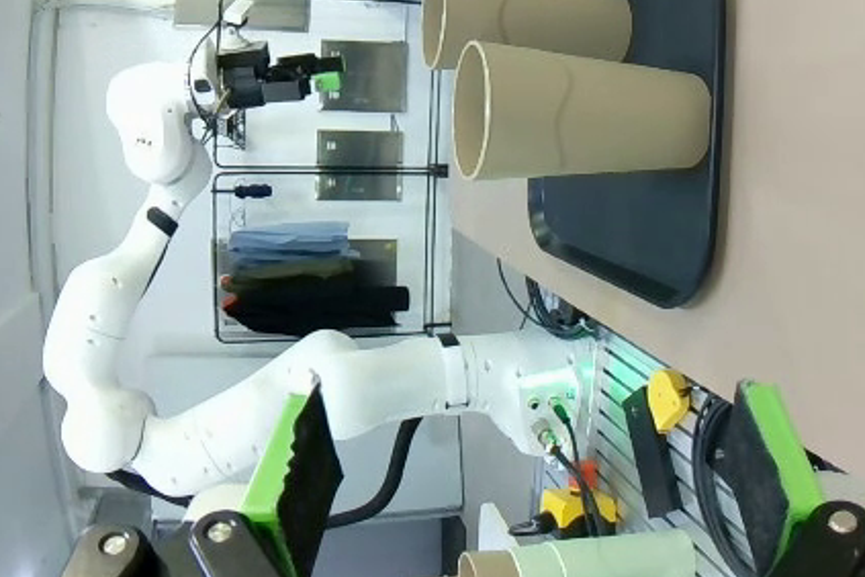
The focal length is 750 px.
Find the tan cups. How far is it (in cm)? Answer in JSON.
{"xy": [571, 119], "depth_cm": 43.6}
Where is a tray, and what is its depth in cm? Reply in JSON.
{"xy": [624, 224], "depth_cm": 59.9}
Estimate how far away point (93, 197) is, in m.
3.925
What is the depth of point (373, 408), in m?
0.943
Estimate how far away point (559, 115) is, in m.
0.432
